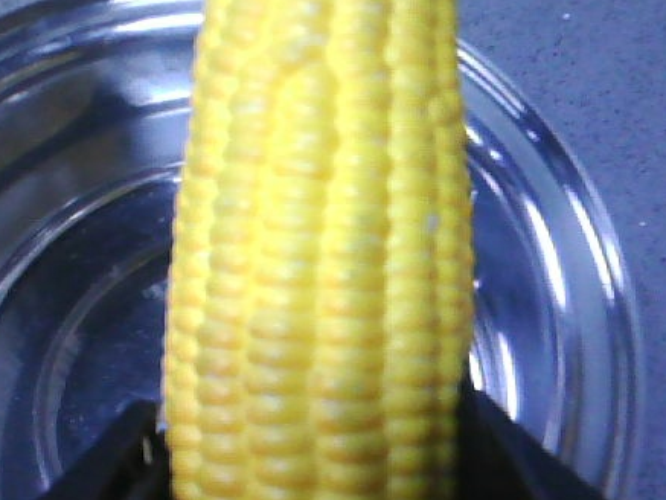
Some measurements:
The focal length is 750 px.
Query: How far away does the spot at 160,147 sit from the point where this was shot?
Result: Approx. 28.5 centimetres.
Query: How far does the camera sit from the spot at 425,442?
Result: Approx. 9.9 centimetres.
Query: What's the camera's distance to the spot at 579,375?
Result: Approx. 19.1 centimetres.
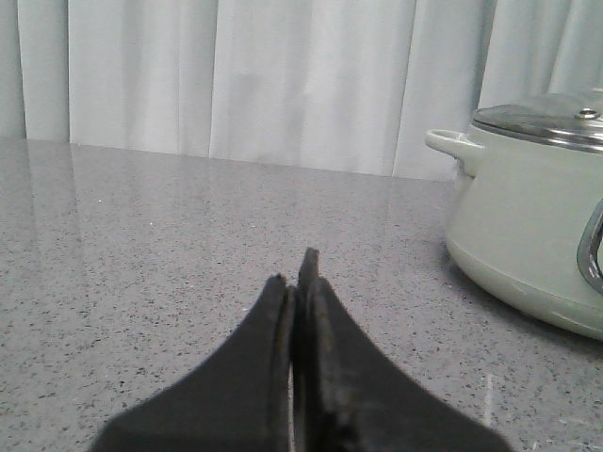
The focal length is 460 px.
Query: How far away does the spot at 396,341 sit from the point where this was shot?
Result: Approx. 30.3 centimetres.
Query: How far does the camera sit from the spot at 423,284?
Result: Approx. 38.6 centimetres.
Query: What's the camera's distance to the spot at 17,90?
Result: Approx. 78.4 centimetres.
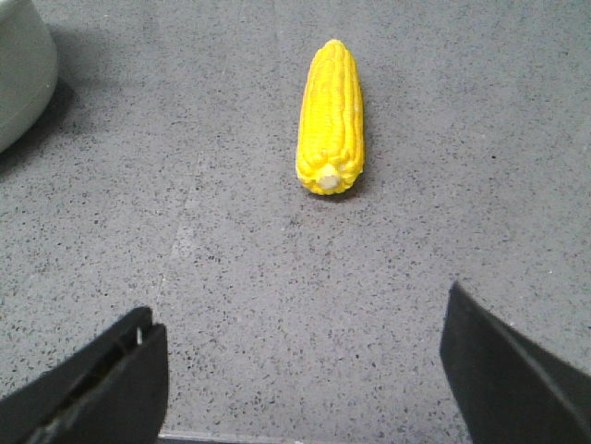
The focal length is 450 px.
Query: How far away does the spot at 203,95 sit from the point where this was shot?
Result: Approx. 42.8 centimetres.
Query: How far does the camera sit from the spot at 68,64?
Result: Approx. 46.7 centimetres.
Query: What's the camera's distance to the spot at 60,166?
Result: Approx. 37.4 centimetres.
